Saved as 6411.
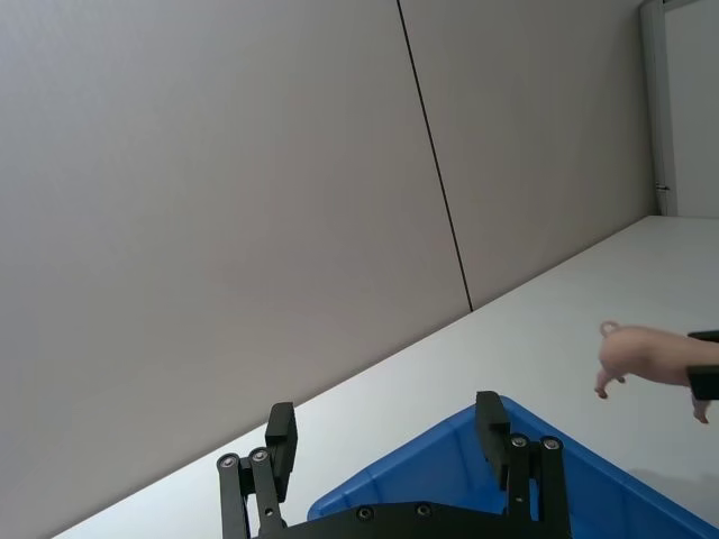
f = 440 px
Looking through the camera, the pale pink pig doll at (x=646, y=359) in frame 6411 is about 249 millimetres away.
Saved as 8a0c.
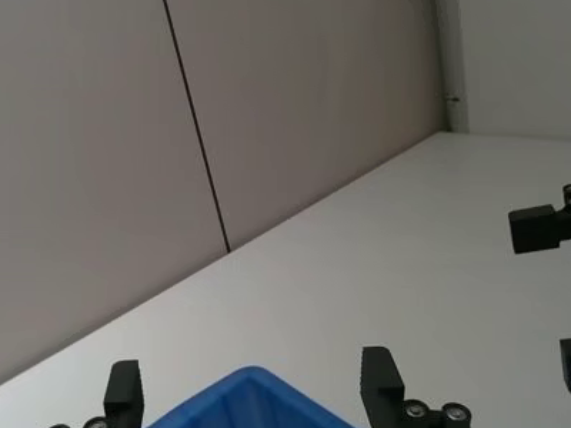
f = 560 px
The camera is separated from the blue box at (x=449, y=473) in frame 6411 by 328 millimetres.
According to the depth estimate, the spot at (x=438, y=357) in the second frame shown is 421 millimetres from the camera.
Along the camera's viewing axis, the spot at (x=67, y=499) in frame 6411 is 432 millimetres out.
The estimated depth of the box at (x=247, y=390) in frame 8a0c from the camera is 321 millimetres.
